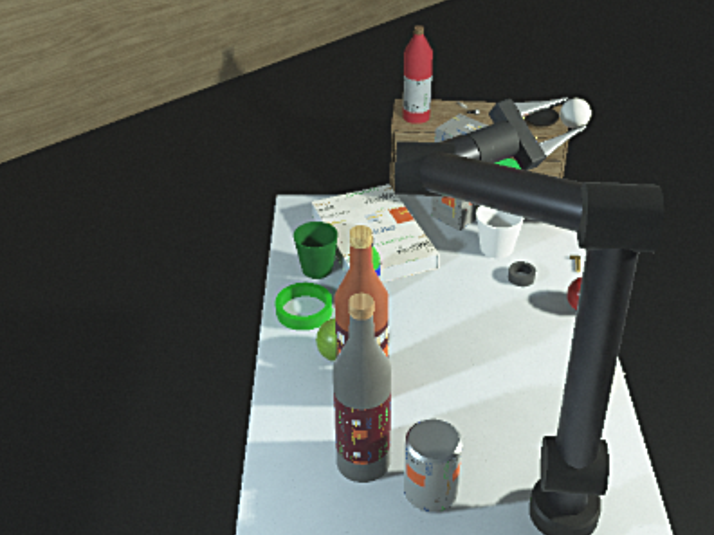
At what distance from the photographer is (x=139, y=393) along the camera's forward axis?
2.66m

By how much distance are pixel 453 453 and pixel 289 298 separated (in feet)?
1.62

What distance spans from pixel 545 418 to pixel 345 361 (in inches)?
14.62

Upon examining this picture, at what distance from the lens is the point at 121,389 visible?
2.67 metres

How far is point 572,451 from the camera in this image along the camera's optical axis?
1107 millimetres

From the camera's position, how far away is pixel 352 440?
1.21m

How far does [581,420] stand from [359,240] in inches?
14.21

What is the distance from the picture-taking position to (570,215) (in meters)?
0.97

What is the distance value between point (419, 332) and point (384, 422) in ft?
1.02

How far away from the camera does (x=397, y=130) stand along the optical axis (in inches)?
115.66

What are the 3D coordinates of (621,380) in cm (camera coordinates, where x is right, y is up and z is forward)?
(40.1, -17.3, 138.2)

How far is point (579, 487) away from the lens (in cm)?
112.7

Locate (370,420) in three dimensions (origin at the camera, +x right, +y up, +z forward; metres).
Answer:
(0.018, -0.198, 1.186)

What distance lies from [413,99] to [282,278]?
1444 mm

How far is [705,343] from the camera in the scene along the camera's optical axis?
9.121ft

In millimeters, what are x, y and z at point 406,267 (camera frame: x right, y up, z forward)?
(87, 0, 1593)

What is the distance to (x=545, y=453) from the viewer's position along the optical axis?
1145 mm
